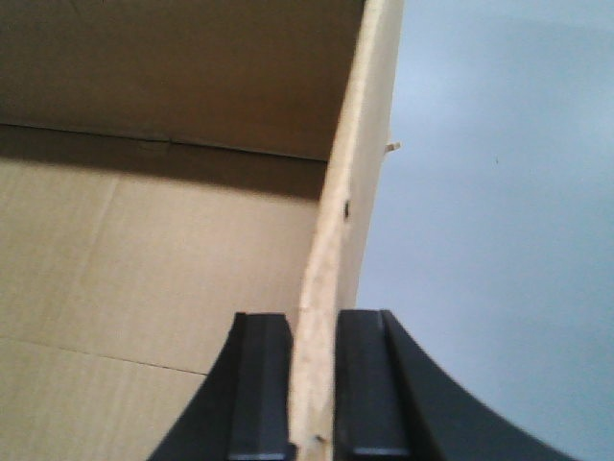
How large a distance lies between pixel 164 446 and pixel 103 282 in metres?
0.272

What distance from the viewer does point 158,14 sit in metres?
0.239

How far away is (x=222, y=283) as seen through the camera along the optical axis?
0.310 metres

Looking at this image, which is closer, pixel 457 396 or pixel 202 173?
pixel 457 396

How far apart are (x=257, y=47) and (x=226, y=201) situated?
12.3 cm

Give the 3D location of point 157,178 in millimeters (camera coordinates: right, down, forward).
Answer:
(-108, -27, 347)

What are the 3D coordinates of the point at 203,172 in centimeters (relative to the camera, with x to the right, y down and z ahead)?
(-7.5, -3.1, 34.6)

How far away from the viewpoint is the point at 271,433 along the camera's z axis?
74mm

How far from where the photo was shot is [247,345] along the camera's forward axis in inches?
3.78

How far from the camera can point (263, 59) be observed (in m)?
0.251

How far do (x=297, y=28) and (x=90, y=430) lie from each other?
0.250 metres

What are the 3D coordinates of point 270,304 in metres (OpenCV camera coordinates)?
(-0.023, 0.057, 0.300)

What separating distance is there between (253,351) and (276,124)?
22.7 cm

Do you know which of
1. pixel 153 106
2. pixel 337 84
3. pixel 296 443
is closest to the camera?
pixel 296 443

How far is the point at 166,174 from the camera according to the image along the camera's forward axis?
1.139 feet

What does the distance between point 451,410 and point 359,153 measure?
2.61 inches

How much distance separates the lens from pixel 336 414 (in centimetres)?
8.6

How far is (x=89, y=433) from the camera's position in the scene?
276 millimetres

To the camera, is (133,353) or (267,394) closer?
(267,394)

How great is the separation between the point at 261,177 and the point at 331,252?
0.247 m

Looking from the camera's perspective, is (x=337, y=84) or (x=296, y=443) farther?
(x=337, y=84)

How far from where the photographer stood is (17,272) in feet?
1.059

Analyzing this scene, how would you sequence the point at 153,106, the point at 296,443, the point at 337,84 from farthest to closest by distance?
1. the point at 153,106
2. the point at 337,84
3. the point at 296,443
